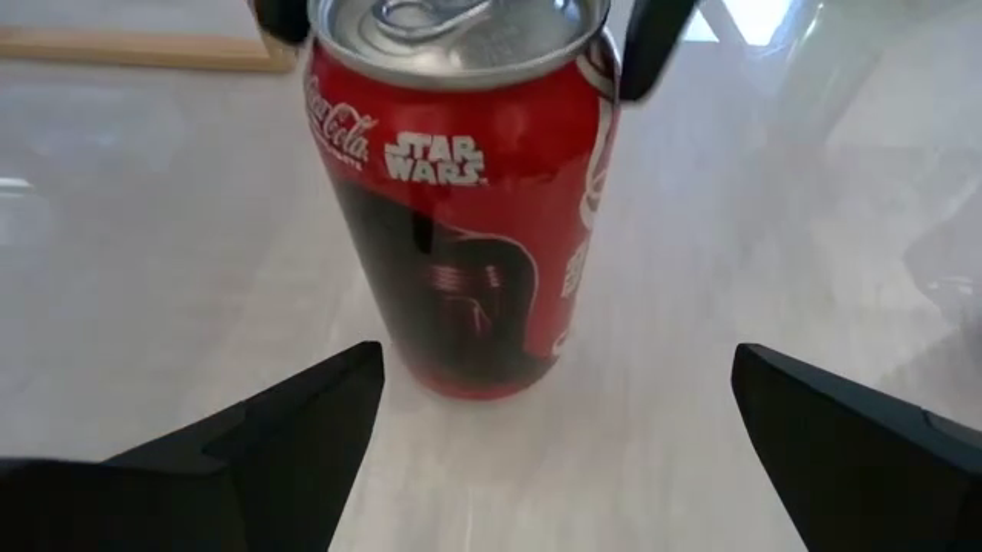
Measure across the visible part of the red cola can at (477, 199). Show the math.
True size ≈ 5.8 cm
Edge pixels: (338, 199), (599, 199)
Size in the image = 599 − 338 = 261 px
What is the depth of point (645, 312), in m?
0.195
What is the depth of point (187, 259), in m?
0.209
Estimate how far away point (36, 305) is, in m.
0.196
